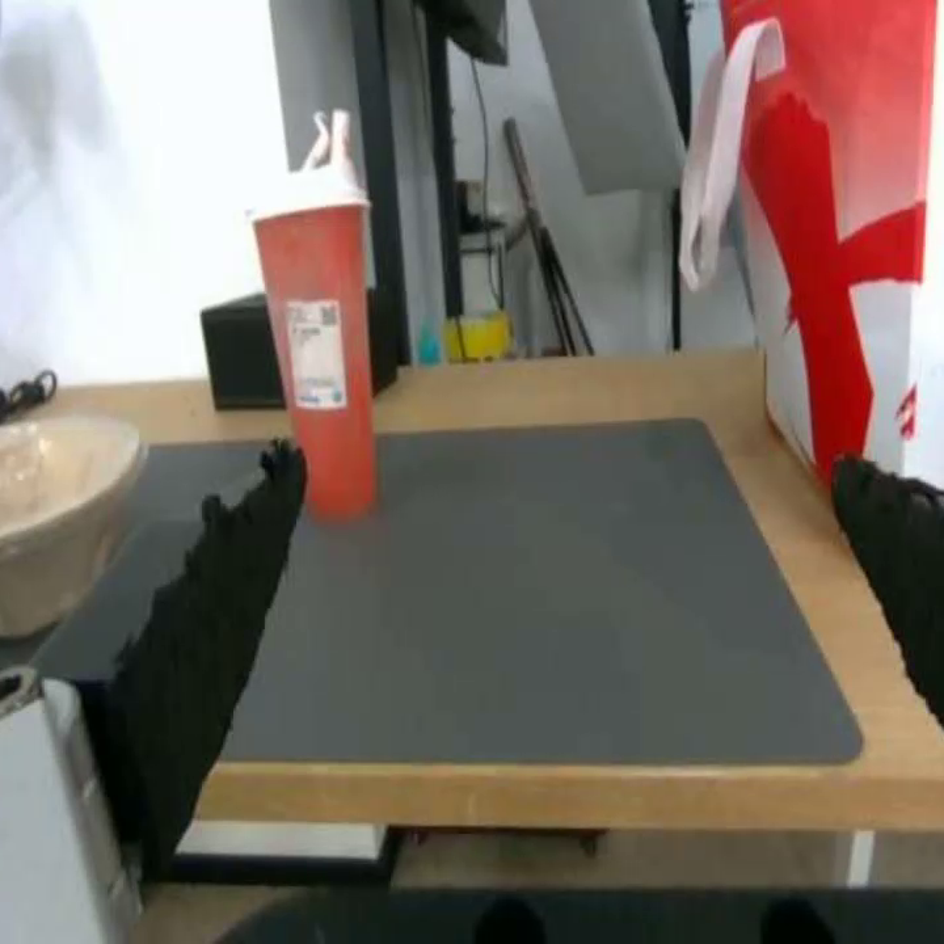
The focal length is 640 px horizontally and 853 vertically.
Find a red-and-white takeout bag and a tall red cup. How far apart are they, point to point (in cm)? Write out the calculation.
Red-and-white takeout bag: pixel (935, 222), depth ≈ 33.3 cm
Tall red cup: pixel (317, 348), depth ≈ 45.7 cm
Difference in the image plane ≈ 36.8 cm
Depth difference = 45.7 - 33.3 = 12.4 cm
Total distance = sqrt(difference in the image plane^2 + depth difference^2) = sqrt(36.8^2 + 12.4^2) = 38.8 cm
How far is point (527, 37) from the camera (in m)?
2.909
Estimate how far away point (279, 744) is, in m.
0.299
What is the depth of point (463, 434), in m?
0.651
